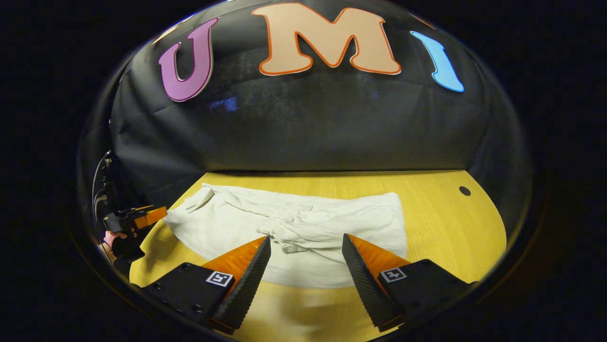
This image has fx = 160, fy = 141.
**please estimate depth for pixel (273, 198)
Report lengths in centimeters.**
about 40 centimeters

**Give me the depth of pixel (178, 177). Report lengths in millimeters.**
about 534 millimeters

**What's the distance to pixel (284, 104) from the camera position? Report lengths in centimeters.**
about 34 centimeters

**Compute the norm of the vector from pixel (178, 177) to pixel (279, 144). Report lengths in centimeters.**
about 55 centimeters

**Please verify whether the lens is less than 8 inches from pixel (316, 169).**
no

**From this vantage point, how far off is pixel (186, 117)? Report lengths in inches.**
about 14 inches

